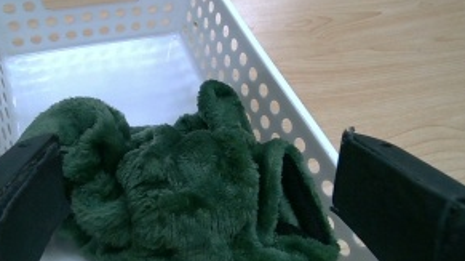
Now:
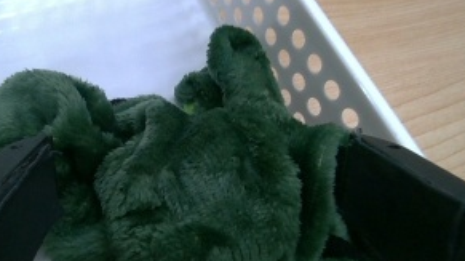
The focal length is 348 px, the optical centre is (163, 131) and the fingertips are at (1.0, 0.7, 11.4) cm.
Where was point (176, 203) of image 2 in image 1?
[174, 180]
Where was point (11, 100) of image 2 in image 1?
[57, 117]
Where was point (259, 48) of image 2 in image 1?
[236, 99]
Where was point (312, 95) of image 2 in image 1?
[274, 130]
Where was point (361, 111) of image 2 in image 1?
[306, 139]
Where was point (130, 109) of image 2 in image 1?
[140, 132]
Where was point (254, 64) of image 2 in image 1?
[232, 107]
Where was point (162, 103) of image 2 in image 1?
[164, 124]
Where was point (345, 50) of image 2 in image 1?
[294, 97]
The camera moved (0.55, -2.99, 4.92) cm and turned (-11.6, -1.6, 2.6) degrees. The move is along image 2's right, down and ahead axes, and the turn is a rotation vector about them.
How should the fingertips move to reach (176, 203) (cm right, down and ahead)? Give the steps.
Match in image 1: (174, 180)
Lens distortion: small
With the camera's turn undone = (174, 180) rotated by (11.6, 1.6, -2.6) degrees = (184, 108)
Disparity in y = 108 - 203 = -95 px
Pixels from centre = 108 - 131 = -23 px
Depth = (focal length * move down - pixels from centre * move ahead) / disparity = (348 * (-2.99) - (-23) * 4.92) / (-95) = (-1040.52 - (-113.16)) / (-95) = -927.36 / (-95) = 9.8 cm
Right of the camera = (x - centre x) * depth / focal length = (176 - 163) * 9.8 / 348 = 0.4 cm
Down from the camera = (y - centre y) * depth / focal length = (203 - 131) * 9.8 / 348 = 2.0 cm
From the fingertips = (right, down, depth) - fingertips = (0.4, 2.0, 9.8) - (1.0, 0.7, 11.4) = (-0.6, 1.3, -1.6) cm
Between the fingers? yes
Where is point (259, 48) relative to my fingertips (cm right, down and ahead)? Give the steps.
Match in image 1: (236, 99)
Lens distortion: small
With the camera's turn undone = (236, 99) rotated by (11.6, 1.6, -2.6) degrees = (246, 21)
Disparity in y = 21 - 48 = -27 px
Pixels from centre = 21 - 131 = -110 px
Depth = (focal length * move down - pixels from centre * move ahead) / disparity = (348 * (-2.99) - (-110) * 4.92) / (-27) = (-1040.52 - (-541.2)) / (-27) = -499.32 / (-27) = 18.5 cm
Right of the camera = (x - centre x) * depth / focal length = (259 - 163) * 18.5 / 348 = 5.1 cm
Down from the camera = (y - centre y) * depth / focal length = (48 - 131) * 18.5 / 348 = -4.4 cm
From the fingertips = (right, down, depth) - fingertips = (5.1, -4.4, 18.5) - (1.0, 0.7, 11.4) = (4.1, -5.1, 7.1) cm
Between the fingers? no
